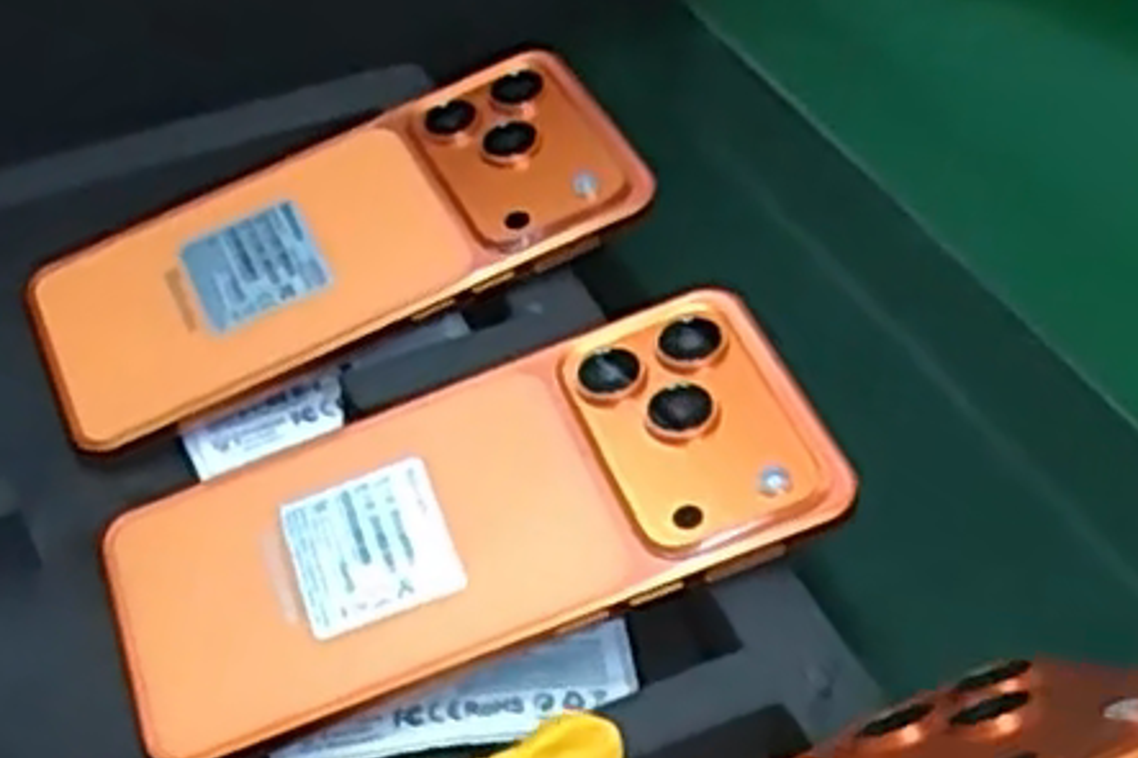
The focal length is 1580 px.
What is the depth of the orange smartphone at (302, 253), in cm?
43.1
